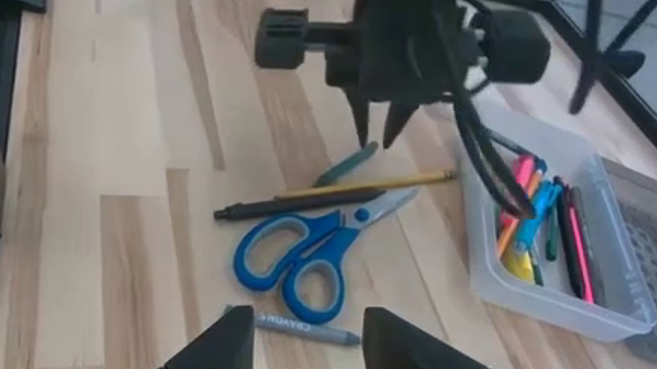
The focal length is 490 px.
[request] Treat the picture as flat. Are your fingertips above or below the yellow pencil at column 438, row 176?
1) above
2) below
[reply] 2
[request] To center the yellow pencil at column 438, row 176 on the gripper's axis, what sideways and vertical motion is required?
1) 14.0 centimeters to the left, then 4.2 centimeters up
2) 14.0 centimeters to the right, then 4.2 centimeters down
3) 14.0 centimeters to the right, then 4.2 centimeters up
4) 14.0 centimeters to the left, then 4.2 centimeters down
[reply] 2
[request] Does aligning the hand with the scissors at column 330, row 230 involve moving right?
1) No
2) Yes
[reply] 2
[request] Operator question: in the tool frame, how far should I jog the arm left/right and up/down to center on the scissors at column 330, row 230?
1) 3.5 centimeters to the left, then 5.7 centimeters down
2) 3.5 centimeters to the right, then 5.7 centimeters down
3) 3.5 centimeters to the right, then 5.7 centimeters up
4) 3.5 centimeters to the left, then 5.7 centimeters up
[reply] 2
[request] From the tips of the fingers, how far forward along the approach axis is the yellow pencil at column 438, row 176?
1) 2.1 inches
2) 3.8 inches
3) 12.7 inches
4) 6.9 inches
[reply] 3
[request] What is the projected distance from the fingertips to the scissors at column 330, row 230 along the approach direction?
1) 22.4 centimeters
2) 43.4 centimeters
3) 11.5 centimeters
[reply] 1
